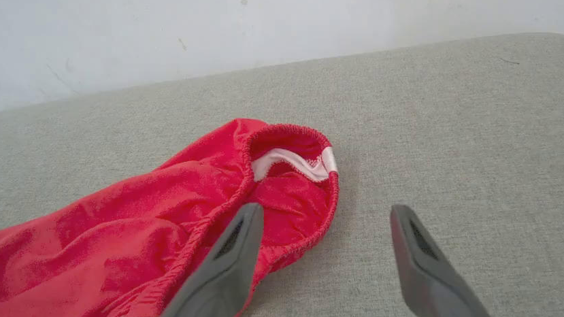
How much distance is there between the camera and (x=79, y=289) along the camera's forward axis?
19.4cm

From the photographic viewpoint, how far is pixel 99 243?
21.6cm

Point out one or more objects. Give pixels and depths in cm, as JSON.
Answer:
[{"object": "waistband", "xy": [292, 132], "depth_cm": 24.0}]

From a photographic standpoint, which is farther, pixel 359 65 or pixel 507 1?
pixel 507 1

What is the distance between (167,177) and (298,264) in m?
0.11

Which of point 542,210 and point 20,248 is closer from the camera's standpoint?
point 542,210

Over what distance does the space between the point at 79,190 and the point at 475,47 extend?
435mm

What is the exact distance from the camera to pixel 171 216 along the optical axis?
0.22m

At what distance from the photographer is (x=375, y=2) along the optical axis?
487 mm

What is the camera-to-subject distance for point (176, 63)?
0.61 m

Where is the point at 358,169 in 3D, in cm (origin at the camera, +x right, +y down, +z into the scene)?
(5.9, 0.9, 25.1)

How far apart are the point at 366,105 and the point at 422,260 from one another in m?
0.25

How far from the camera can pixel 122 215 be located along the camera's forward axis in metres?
0.24

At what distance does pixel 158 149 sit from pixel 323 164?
0.568 ft

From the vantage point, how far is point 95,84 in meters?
0.67

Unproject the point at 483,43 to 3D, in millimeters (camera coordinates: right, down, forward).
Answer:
(240, -139, 376)

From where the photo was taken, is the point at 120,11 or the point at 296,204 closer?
the point at 296,204

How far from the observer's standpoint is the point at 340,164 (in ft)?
0.85
